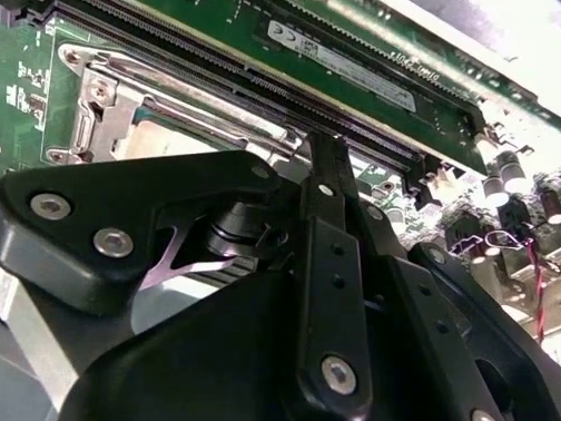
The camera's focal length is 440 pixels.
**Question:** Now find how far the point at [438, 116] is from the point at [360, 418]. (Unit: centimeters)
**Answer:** about 9.8 cm

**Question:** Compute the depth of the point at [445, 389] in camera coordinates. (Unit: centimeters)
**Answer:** about 7.0 cm

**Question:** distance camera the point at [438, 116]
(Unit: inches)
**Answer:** about 5.2 in

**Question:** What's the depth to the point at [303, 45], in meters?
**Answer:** about 0.116 m

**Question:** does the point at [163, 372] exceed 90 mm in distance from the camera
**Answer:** no

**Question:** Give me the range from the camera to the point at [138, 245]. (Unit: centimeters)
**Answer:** about 7.5 cm

